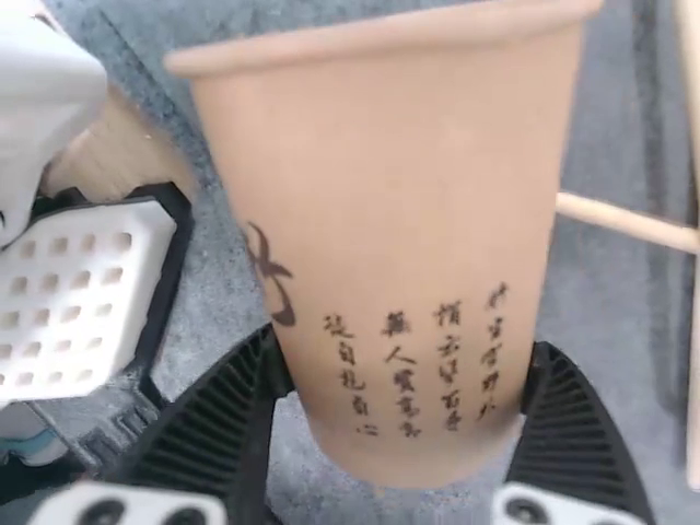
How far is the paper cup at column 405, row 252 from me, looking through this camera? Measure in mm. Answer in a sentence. It's 74 millimeters away.
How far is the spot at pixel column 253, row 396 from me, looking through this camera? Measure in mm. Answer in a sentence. It's 102 millimeters away.
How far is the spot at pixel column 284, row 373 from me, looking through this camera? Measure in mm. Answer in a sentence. It's 113 millimeters away.
